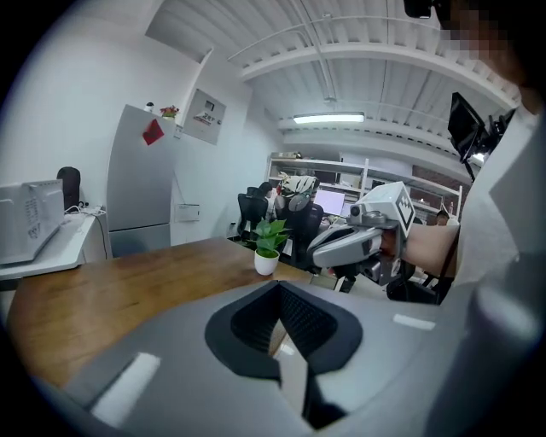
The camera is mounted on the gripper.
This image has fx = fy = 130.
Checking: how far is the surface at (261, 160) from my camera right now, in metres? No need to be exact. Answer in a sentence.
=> The camera sees the surface at (261, 160) at a depth of 2.55 metres.
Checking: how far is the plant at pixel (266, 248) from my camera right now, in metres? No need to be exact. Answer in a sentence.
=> The camera sees the plant at pixel (266, 248) at a depth of 0.49 metres.
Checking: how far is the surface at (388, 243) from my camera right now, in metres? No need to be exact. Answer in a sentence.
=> The camera sees the surface at (388, 243) at a depth of 0.16 metres.
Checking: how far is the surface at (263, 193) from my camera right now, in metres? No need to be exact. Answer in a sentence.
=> The camera sees the surface at (263, 193) at a depth of 1.76 metres.
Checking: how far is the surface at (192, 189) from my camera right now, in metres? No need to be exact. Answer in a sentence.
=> The camera sees the surface at (192, 189) at a depth of 1.35 metres.
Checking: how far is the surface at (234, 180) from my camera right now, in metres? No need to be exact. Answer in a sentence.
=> The camera sees the surface at (234, 180) at a depth of 2.04 metres.
